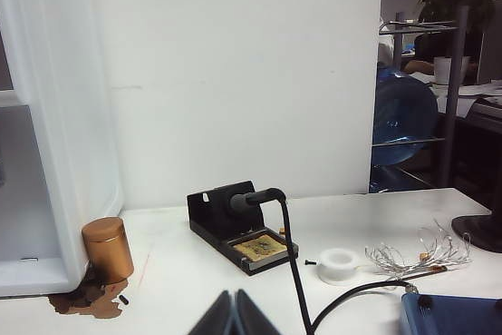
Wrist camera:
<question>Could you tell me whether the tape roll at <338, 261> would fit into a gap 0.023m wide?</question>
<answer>Nope.</answer>
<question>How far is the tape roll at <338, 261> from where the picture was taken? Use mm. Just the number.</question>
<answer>486</answer>
